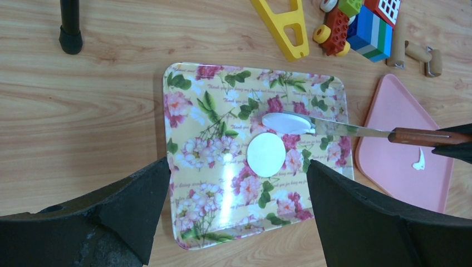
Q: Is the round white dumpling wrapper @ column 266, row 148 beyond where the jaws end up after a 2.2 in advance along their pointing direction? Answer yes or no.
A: yes
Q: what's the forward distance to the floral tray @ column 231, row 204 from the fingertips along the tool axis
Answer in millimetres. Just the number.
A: 43
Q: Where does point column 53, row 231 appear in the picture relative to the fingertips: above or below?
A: below
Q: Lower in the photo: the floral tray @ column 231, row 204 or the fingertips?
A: the floral tray @ column 231, row 204
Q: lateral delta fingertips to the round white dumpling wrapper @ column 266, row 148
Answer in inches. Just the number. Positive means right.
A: 1.4
